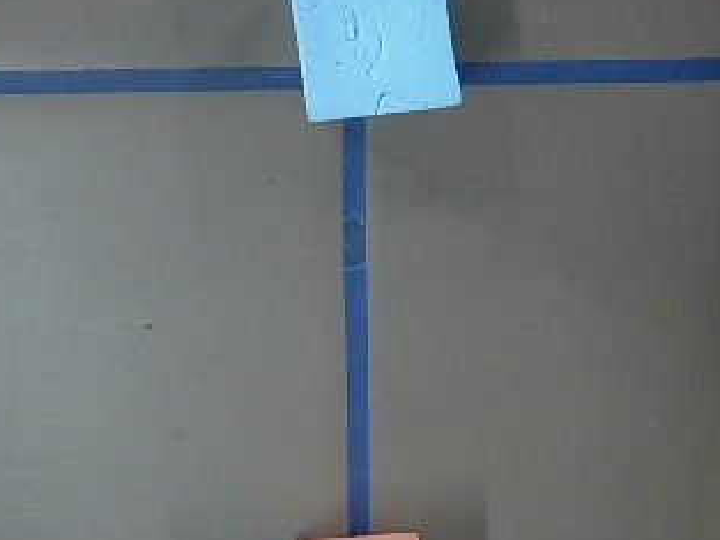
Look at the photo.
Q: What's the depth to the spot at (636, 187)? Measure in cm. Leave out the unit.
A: 46.6
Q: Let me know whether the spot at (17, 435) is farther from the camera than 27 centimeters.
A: Yes
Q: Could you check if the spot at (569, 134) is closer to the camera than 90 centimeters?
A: Yes
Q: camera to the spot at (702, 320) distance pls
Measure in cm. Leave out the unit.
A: 48.1
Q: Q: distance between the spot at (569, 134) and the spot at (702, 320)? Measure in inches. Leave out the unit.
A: 4.2
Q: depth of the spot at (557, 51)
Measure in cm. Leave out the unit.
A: 45.2
